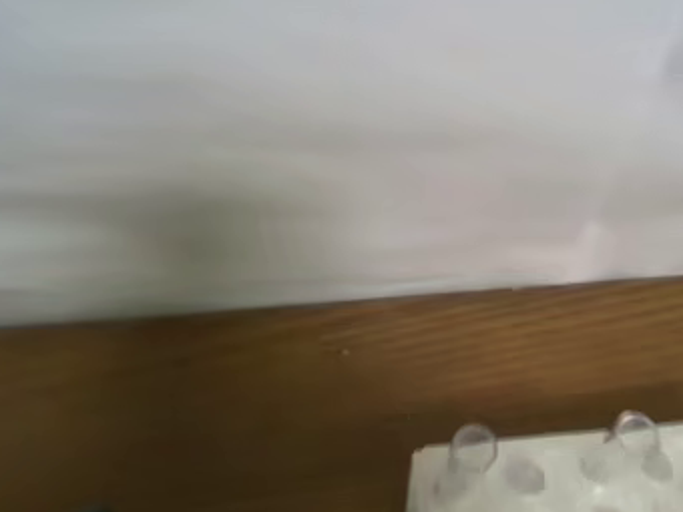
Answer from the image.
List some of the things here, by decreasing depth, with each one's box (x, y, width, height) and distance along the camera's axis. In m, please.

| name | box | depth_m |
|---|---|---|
| clear plastic tube | [581, 412, 80, 72] | 0.275 |
| clear plastic tube | [434, 424, 64, 78] | 0.267 |

